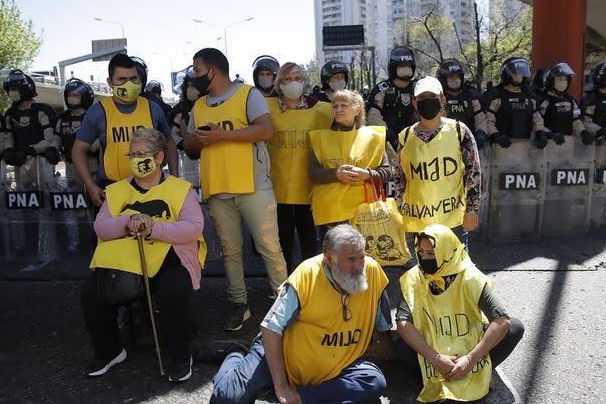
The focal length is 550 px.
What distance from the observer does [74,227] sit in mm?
6250

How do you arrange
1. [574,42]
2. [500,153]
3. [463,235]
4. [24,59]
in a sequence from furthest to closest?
[24,59]
[574,42]
[500,153]
[463,235]

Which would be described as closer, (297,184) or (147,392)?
(147,392)

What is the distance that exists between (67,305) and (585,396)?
159 inches

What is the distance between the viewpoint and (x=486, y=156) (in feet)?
21.1

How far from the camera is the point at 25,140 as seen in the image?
6.44 meters

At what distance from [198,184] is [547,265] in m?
3.81

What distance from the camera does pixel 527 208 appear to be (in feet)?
21.6

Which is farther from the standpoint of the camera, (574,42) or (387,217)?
(574,42)

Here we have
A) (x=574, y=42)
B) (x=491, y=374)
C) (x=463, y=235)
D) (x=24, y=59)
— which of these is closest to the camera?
(x=491, y=374)

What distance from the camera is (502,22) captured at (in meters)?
29.1

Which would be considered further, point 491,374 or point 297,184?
point 297,184

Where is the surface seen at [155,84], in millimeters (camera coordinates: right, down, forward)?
(-2395, -1907, 9093)

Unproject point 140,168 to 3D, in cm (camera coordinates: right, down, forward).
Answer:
(-103, -21, 354)

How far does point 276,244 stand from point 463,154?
1.46 meters

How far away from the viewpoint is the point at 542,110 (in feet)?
22.7

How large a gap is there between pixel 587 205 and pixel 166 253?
5.39m

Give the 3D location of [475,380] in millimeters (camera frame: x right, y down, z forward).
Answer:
(965, 999, 3065)

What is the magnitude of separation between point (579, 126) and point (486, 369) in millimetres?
4859

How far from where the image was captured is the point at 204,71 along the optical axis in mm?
3921

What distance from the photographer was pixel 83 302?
11.2 feet

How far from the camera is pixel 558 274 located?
5303 mm

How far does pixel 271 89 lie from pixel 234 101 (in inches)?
103
